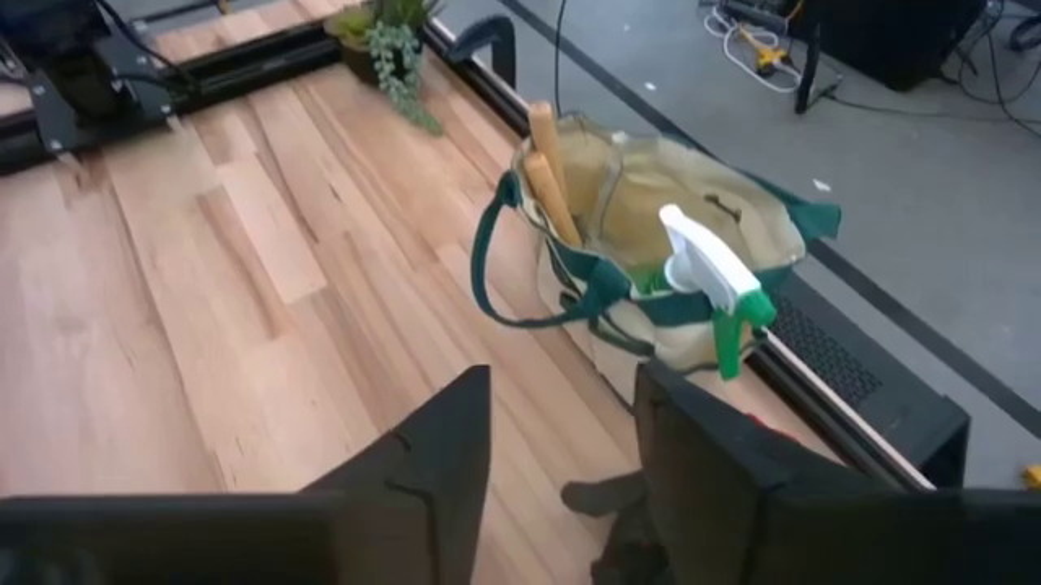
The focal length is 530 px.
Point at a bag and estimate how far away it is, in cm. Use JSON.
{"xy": [630, 173], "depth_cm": 39.9}
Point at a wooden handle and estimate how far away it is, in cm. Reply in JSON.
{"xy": [537, 164], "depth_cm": 36.0}
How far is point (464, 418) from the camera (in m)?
0.077
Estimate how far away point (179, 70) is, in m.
0.602
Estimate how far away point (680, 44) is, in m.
2.202
